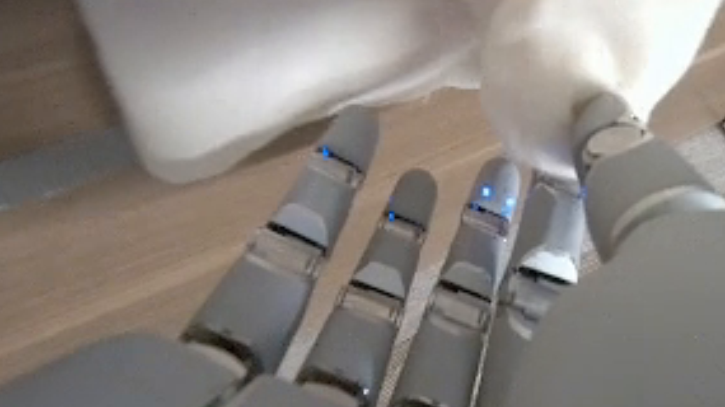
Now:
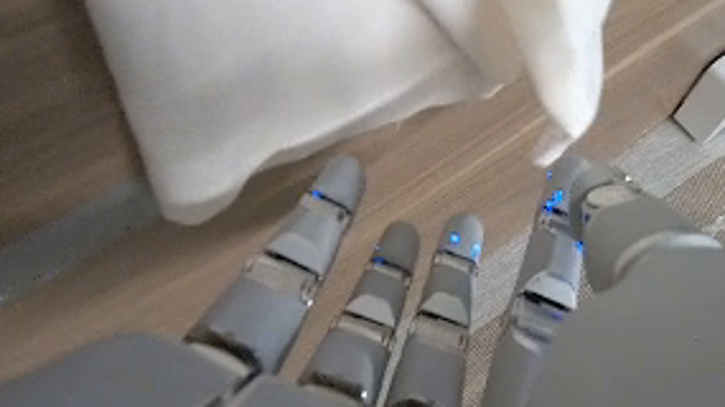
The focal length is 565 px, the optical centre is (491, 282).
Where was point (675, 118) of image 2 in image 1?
[724, 127]
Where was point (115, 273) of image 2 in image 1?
[113, 199]
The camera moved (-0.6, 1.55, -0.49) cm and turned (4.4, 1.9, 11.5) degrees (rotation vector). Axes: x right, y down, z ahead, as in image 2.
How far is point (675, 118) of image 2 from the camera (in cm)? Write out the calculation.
Same point in image 1: (724, 127)
Lens distortion: small, but non-square pixels can throw off triangulation
Depth by eye ~ 58.5 cm
